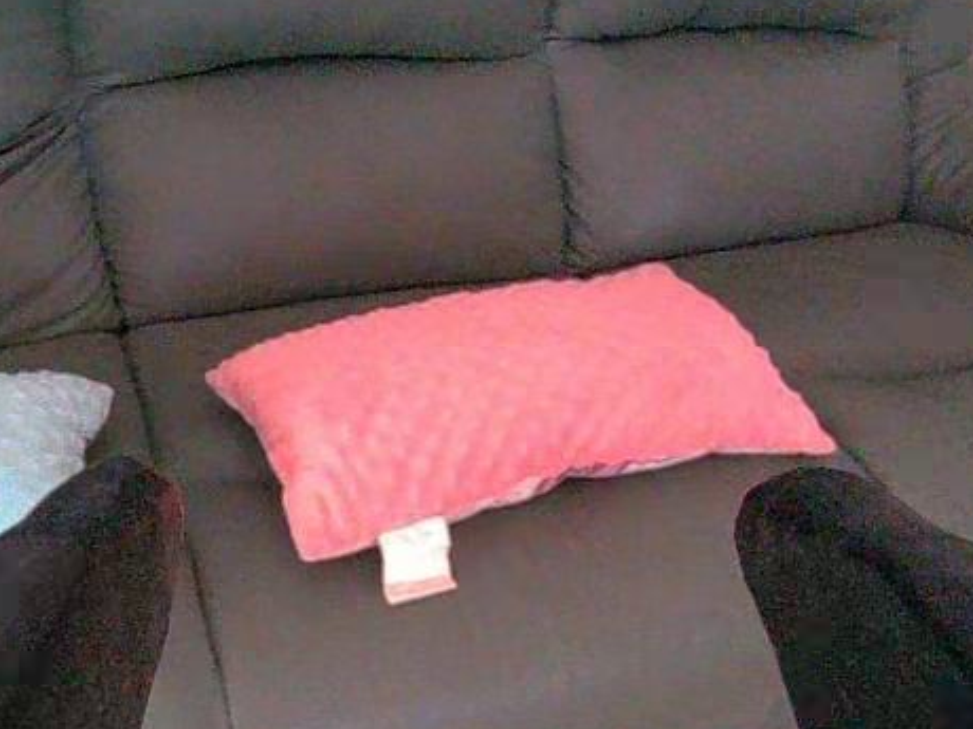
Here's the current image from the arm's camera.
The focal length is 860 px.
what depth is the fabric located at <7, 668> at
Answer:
6 centimetres from the camera.
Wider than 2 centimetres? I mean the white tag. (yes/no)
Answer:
Yes.
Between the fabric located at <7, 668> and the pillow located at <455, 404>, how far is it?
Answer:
It's about 53 centimetres.
